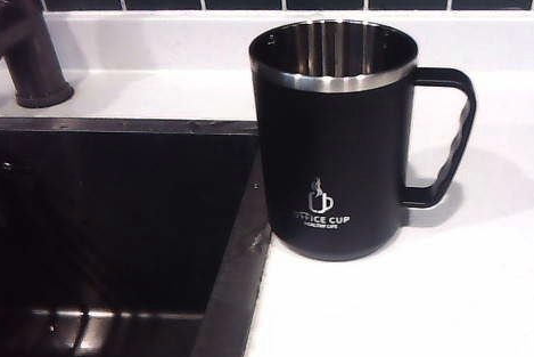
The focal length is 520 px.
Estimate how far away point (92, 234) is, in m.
0.479
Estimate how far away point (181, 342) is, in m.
0.509
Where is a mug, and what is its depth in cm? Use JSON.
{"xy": [335, 82], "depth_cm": 23.1}
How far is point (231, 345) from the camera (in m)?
0.249
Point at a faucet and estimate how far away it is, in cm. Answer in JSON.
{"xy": [2, 25], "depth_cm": 40.2}
